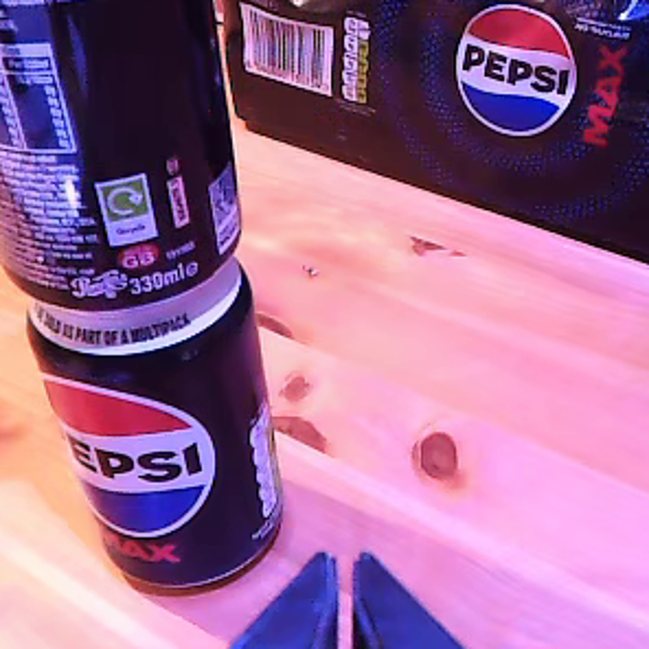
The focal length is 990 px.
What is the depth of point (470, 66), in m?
0.451
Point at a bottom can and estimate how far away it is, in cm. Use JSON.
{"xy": [169, 437], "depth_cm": 28.1}
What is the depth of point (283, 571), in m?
0.333
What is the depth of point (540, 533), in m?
0.338
